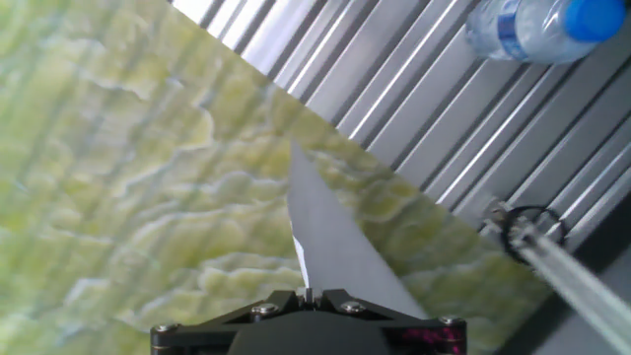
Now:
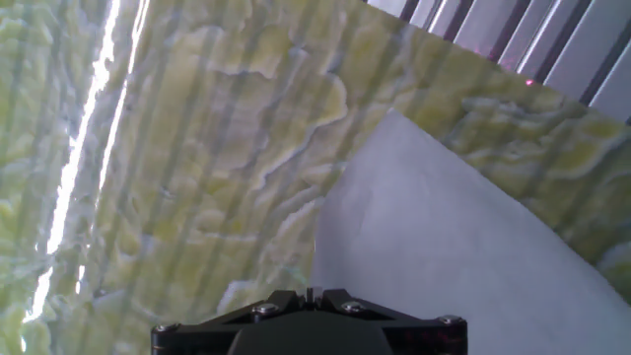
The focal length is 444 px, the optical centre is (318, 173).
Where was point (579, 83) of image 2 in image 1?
[391, 154]
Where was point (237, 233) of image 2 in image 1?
[91, 233]
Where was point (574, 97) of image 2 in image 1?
[387, 163]
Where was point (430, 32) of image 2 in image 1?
[289, 93]
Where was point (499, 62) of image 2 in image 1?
[337, 128]
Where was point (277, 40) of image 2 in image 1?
[155, 68]
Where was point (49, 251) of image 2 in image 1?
out of view
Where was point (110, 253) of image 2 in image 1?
out of view
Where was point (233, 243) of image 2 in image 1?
[86, 242]
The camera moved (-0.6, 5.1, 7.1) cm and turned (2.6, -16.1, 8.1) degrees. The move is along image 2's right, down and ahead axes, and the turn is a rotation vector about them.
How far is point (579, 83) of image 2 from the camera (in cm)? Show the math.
Match in image 1: (391, 154)
Lens distortion: small
Without the rotation = (391, 154) rotated by (-2.6, 16.1, -8.1) degrees = (526, 153)
Parallax in y = 153 - 83 = 70 px
Pixels from centre = 153 - 173 = -20 px
Depth = (focal length * move down - pixels from centre * move ahead) / parallax = (444 * 5.1 - (-20) * 7.1) / 70 = (2264.4 - (-142)) / 70 = 2406.4 / 70 = 34.4 cm
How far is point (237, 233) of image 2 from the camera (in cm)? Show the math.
Match in image 1: (91, 233)
Lens distortion: small
Without the rotation = (91, 233) rotated by (-2.6, 16.1, -8.1) degrees = (241, 268)
Parallax in y = 268 - 233 = 35 px
Pixels from centre = 268 - 173 = 95 px
Depth = (focal length * move down - pixels from centre * move ahead) / parallax = (444 * 5.1 - 95 * 7.1) / 35 = (2264.4 - 674.5) / 35 = 1589.9 / 35 = 45.4 cm
